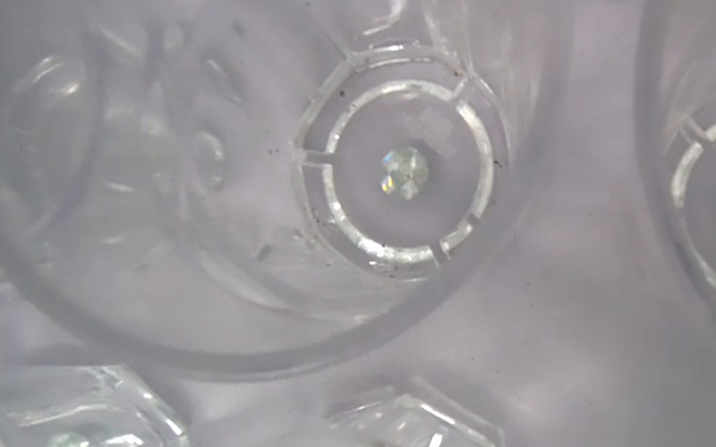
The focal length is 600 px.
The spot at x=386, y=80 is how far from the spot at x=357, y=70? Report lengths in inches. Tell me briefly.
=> roughly 0.3in
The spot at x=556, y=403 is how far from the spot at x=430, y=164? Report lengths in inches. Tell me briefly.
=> roughly 2.8in
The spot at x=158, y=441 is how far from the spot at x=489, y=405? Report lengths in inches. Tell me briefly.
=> roughly 3.6in
